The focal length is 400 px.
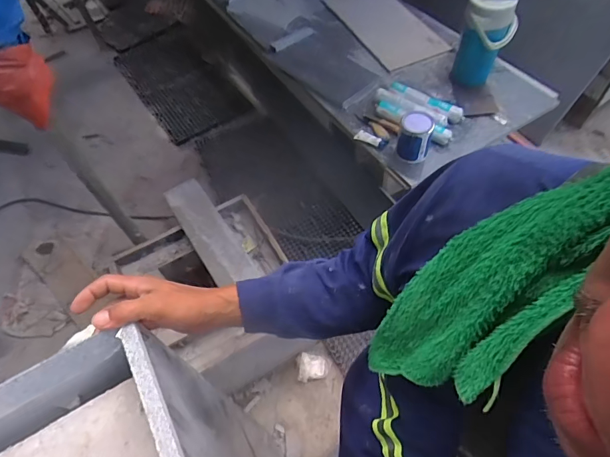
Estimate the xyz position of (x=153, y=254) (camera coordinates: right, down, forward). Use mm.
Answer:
(-545, 95, 1452)

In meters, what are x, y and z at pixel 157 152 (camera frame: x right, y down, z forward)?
(-0.809, -0.416, 2.204)

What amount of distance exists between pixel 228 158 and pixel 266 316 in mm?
1737

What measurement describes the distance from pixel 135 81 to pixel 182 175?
0.853m

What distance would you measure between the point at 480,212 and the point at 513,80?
1.437 meters

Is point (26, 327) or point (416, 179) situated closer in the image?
point (416, 179)

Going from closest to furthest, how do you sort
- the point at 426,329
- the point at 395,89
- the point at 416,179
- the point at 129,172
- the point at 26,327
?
the point at 426,329, the point at 416,179, the point at 395,89, the point at 26,327, the point at 129,172

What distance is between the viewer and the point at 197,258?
55.80 inches

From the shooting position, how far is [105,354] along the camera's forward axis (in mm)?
458

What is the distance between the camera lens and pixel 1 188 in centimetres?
212.7

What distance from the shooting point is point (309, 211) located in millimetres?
1904

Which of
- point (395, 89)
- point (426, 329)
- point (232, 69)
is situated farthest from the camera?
point (232, 69)

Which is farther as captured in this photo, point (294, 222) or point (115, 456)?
point (294, 222)

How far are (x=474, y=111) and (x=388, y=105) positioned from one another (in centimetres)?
28.2

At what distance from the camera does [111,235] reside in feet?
5.931

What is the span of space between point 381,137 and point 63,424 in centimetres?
112.8

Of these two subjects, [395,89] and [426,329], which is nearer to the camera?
[426,329]

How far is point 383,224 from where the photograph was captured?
46.2 centimetres

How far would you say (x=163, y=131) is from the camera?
2247mm

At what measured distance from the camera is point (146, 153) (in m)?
2.199

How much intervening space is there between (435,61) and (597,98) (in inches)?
41.37

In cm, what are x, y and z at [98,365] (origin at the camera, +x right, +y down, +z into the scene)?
(-23.7, 15.6, 46.2)

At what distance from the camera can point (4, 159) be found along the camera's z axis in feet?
6.968
